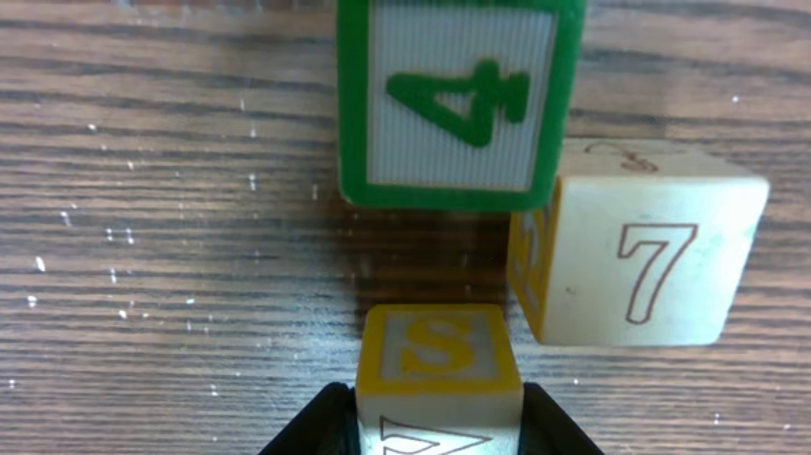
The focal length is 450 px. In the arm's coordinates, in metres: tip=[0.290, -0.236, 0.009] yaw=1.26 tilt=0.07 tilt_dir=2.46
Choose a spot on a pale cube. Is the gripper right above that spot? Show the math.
Pale cube: at (649, 263)
Where the gripper would land: (418, 408)
Offset right in the picture ≈ 0.035 m
Offset up in the picture ≈ 0.039 m
Picture right, in the arm's axes = (cos(yaw), sin(yaw)) = (cos(1.26), sin(1.26)) = (0.306, 0.952)
Picture up, in the arm's axes = (-sin(yaw), cos(yaw)) = (-0.952, 0.306)
Move = offset right × picture right + offset up × picture up = 0.035 × (0.306, 0.952) + 0.039 × (-0.952, 0.306) = (-0.026, 0.045) m
New position = tip + move = (0.290, -0.236) + (-0.026, 0.045) = (0.264, -0.191) m
Length of the move = √((-0.026)² + 0.045²) = 0.052 m
Lined up (within 0.02 m)? 0.052 ≥ 0.02, so no
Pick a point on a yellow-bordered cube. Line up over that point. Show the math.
Yellow-bordered cube: at (438, 363)
Where the gripper would land: (418, 408)
Offset right in the picture ≈ 0.004 m
Offset up in the picture ≈ 0.014 m
Picture right, in the arm's axes = (cos(yaw), sin(yaw)) = (cos(1.26), sin(1.26)) = (0.306, 0.952)
Picture up, in the arm's axes = (-sin(yaw), cos(yaw)) = (-0.952, 0.306)
Move = offset right × picture right + offset up × picture up = 0.004 × (0.306, 0.952) + 0.014 × (-0.952, 0.306) = (-0.012, 0.008) m
New position = tip + move = (0.290, -0.236) + (-0.012, 0.008) = (0.278, -0.228) m
Length of the move = √((-0.012)² + 0.008²) = 0.014 m
Lined up before the move (within 0.02 m)? 0.014 < 0.02, so yes
